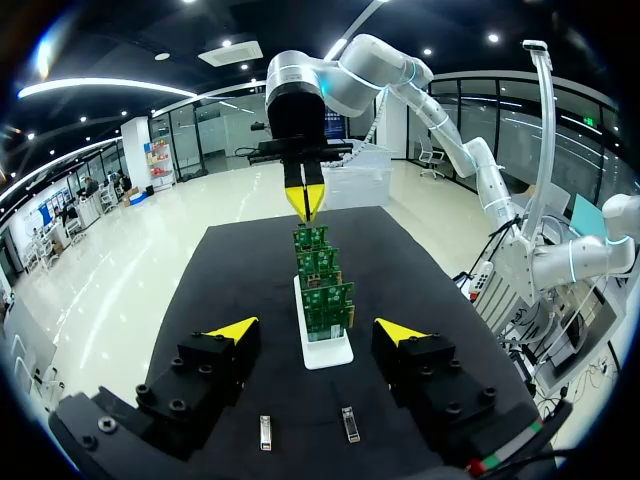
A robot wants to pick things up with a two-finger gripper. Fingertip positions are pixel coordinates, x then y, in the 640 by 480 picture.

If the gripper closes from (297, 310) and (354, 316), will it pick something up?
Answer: No

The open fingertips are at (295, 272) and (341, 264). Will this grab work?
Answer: Yes

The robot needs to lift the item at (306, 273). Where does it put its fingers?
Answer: [[296, 303], [353, 291]]

